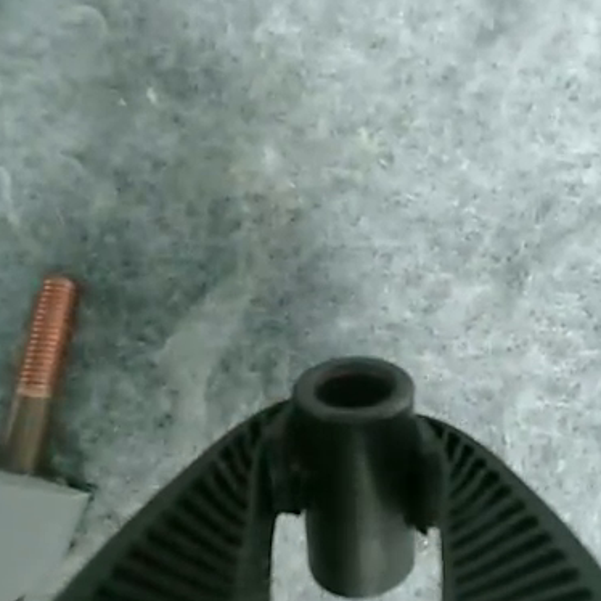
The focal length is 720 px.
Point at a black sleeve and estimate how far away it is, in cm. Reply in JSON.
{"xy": [354, 470], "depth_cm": 11.1}
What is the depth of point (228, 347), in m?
0.178
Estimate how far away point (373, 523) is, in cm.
11.6
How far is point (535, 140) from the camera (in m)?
0.199
